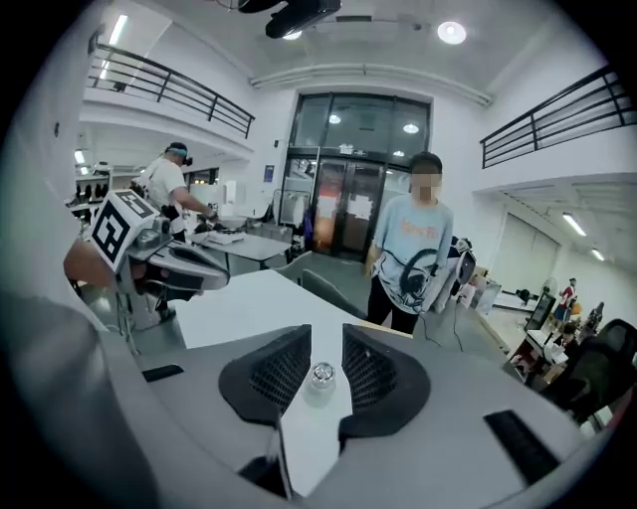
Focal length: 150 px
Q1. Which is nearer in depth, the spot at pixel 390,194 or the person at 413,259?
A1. person at 413,259

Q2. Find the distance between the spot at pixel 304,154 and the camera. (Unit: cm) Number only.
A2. 318.0

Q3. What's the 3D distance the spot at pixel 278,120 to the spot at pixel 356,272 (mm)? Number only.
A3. 4134

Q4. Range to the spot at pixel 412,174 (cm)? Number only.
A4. 68.1

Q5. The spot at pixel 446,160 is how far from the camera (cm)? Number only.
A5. 217.4

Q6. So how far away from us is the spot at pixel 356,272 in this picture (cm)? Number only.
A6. 311.0

